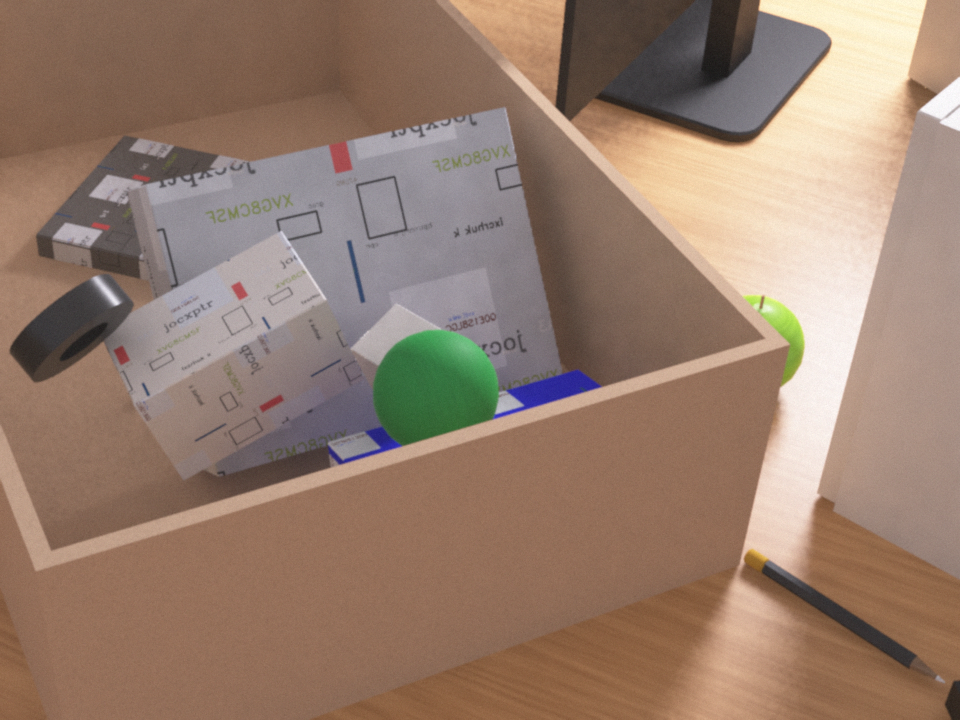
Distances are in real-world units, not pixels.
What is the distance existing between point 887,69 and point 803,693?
0.730 metres

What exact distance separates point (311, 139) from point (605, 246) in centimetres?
38.2

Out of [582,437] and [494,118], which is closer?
[582,437]

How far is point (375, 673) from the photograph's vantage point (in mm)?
853

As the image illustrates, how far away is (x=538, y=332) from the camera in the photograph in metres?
1.014

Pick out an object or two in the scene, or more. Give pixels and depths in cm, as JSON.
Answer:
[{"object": "ball", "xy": [433, 386], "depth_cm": 81.3}, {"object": "pencil", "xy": [838, 614], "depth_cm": 91.7}]

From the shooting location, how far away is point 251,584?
30.10 inches

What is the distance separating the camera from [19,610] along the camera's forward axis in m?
0.828

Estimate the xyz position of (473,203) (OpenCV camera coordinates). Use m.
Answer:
(-0.004, -0.097, 0.993)

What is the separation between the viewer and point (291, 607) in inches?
31.03

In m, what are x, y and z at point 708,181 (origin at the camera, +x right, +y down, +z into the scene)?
(0.182, -0.142, 1.274)

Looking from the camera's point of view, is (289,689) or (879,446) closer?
(289,689)

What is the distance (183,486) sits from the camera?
3.199 feet

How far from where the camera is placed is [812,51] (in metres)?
1.428

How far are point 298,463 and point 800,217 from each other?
47.1 centimetres

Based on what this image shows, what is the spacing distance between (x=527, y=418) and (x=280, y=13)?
1.973ft

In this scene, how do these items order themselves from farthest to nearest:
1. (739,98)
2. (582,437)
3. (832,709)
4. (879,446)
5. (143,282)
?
(739,98)
(143,282)
(879,446)
(832,709)
(582,437)

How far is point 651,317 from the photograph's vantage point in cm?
95.5
